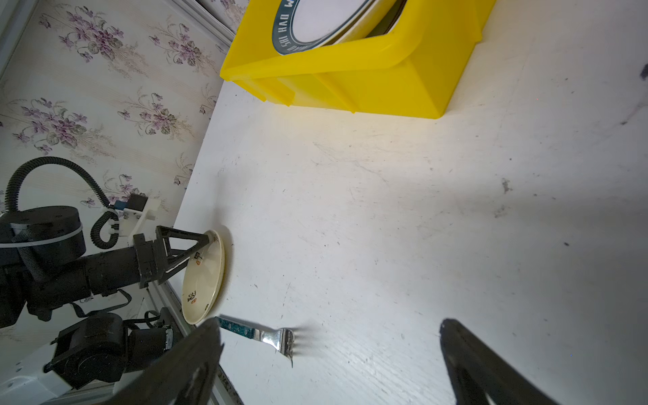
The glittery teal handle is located 0.261 m from the end effector's fingertips.
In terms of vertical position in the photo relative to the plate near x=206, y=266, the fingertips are further down.
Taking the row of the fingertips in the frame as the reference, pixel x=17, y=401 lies below it.
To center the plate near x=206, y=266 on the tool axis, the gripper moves 0.229 m left and 0.211 m down.
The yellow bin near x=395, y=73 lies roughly 0.157 m from the fingertips.
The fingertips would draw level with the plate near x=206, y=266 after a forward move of 0.273 m.
